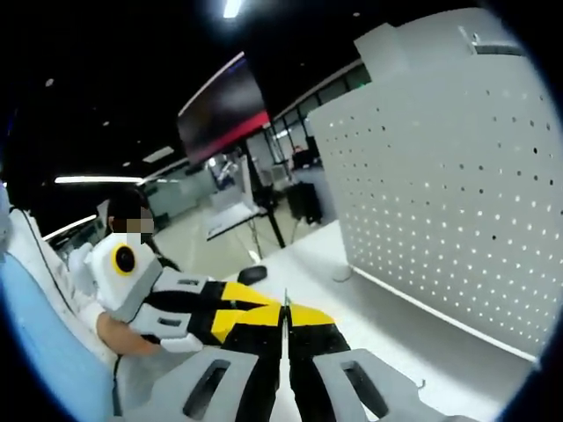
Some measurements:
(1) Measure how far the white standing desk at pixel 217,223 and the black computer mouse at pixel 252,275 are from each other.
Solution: 45 centimetres
